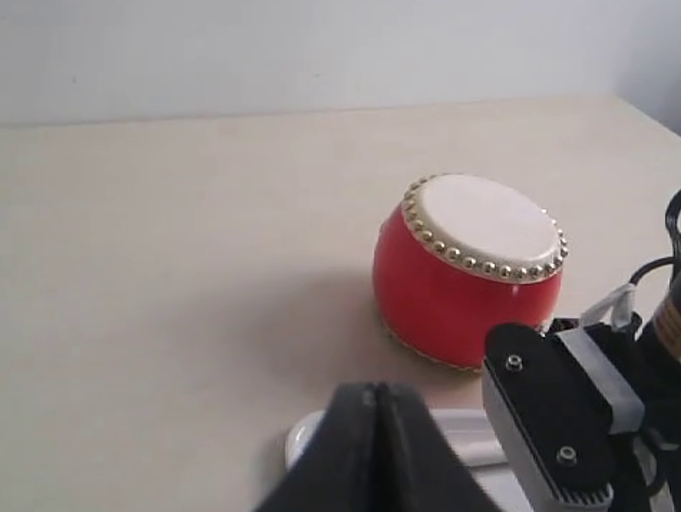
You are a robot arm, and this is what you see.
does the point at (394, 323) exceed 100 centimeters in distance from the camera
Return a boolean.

False

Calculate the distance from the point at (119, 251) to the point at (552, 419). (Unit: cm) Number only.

36.1

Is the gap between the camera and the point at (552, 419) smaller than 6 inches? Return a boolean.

False

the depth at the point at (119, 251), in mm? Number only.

536

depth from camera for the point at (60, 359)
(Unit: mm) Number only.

449

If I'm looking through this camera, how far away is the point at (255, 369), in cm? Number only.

47.4

